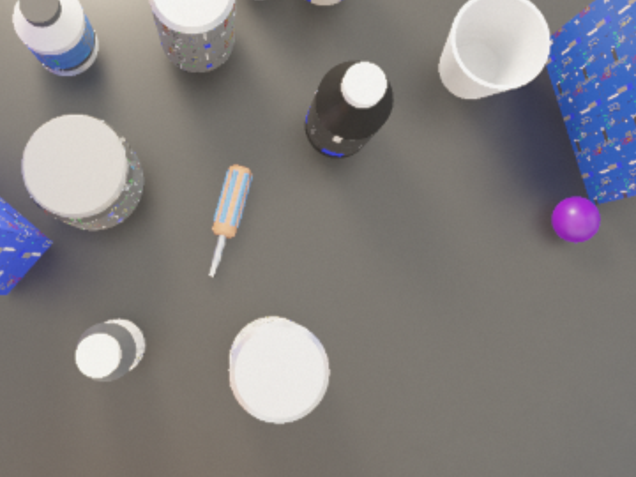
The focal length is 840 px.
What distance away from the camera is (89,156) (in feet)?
2.039

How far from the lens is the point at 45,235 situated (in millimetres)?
710

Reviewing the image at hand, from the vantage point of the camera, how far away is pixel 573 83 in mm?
728

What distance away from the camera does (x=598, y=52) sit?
67.1cm

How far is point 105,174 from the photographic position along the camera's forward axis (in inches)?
24.48

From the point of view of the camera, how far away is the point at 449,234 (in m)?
0.750

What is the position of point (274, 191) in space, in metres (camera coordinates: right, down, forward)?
(-0.039, -0.042, 0.736)

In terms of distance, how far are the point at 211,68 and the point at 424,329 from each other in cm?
29.6

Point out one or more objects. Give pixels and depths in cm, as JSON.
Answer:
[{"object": "bottle", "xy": [55, 29], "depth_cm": 63.3}, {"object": "ball", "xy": [576, 219], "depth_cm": 72.3}]

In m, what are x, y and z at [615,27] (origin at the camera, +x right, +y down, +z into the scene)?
(0.223, -0.159, 0.635)

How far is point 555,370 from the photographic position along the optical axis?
752 mm

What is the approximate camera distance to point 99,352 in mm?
592
